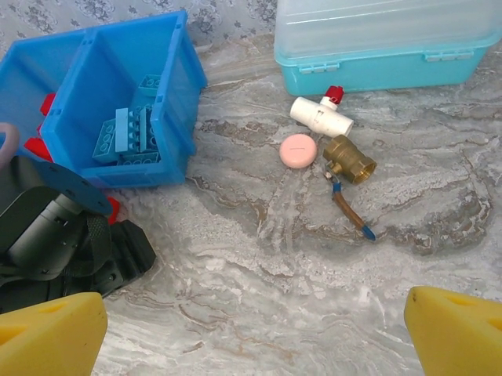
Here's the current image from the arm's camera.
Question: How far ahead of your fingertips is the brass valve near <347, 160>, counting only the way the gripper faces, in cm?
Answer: approximately 27.0cm

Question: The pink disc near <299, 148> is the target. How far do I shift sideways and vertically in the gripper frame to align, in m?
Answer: right 0.061m, then down 0.051m

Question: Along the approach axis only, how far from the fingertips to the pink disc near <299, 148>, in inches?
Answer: approximately 12.3in

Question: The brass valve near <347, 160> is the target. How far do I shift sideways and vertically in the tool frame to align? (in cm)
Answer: right 11.3cm, then down 5.3cm

